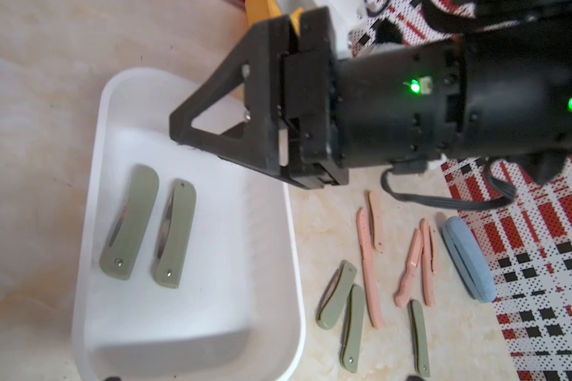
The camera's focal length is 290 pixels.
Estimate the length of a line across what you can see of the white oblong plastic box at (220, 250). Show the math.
Real size ~ 16.2 cm
Edge pixels: (82, 236), (297, 259)
Size in pixels = sqrt((297 - 82)**2 + (259 - 236)**2) = 216 px
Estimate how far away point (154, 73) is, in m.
0.24
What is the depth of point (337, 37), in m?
0.15
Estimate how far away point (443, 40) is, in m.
0.14
